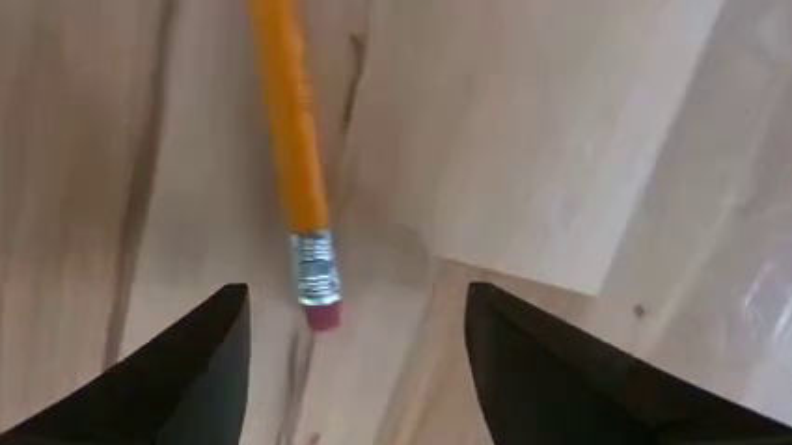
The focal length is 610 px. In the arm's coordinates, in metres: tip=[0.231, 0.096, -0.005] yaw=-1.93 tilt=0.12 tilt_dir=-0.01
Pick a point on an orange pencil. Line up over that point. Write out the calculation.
Orange pencil: pixel (274, 53)
Going straight down, the gripper lands at: (367, 291)
Offset right in the image ~ -0.017 m
Offset up in the image ~ 0.044 m
Image right, in the arm's axes = (cos(yaw), sin(yaw)) = (cos(-1.93), sin(-1.93)) = (-0.352, -0.936)
Image up, in the arm's axes = (-sin(yaw), cos(yaw)) = (0.936, -0.352)
Move = offset right * image right + offset up * image up = -0.017 * (-0.352, -0.936) + 0.044 * (0.936, -0.352) = (0.047, 0.000) m
Target = tip + move = (0.231, 0.096) + (0.047, 0.000) = (0.278, 0.096) m
Length of the move = sqrt(0.047**2 + 0.000**2) = 0.047 m
Lined up before the move (within 0.02 m)? 0.047 >= 0.02, so no
